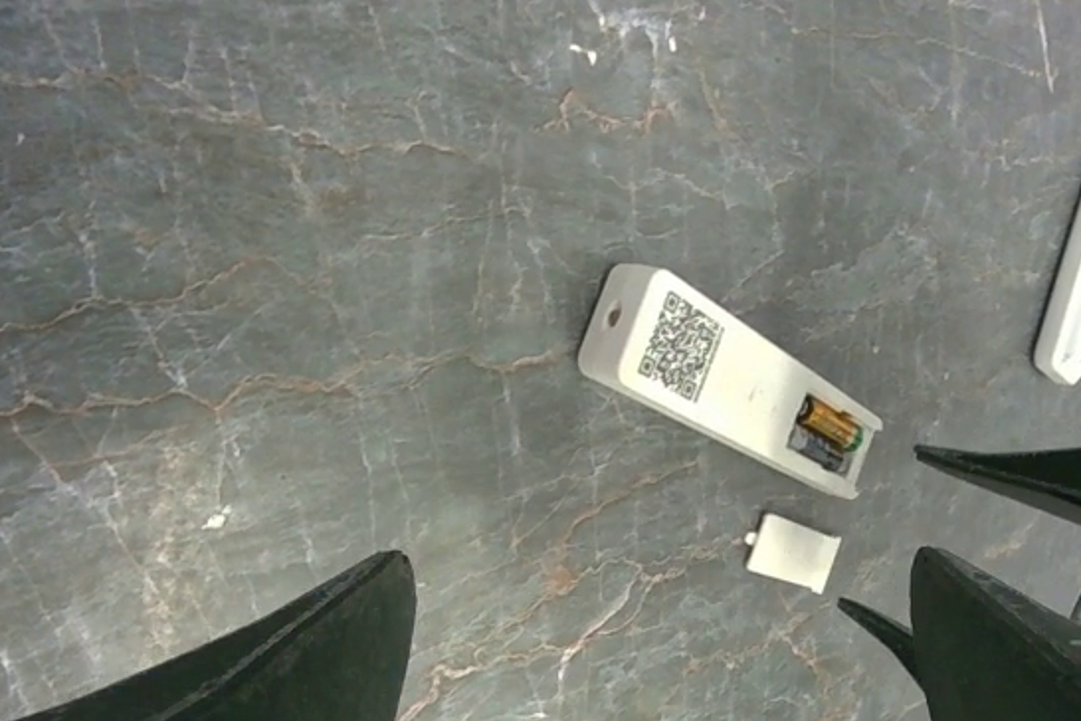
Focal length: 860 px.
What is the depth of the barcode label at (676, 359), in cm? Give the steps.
Physical span ≈ 2.5 cm
Endpoints: (665, 387), (697, 309)
Span in pixels = sqrt((697 - 665)^2 + (387 - 309)^2) = 84 px
Depth = focal length * physical span / span in pixels = 860 * 2.5 / 84 = 25.6 cm
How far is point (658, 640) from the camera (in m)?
0.310
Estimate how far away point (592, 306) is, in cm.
25.1
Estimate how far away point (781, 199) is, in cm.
30.0
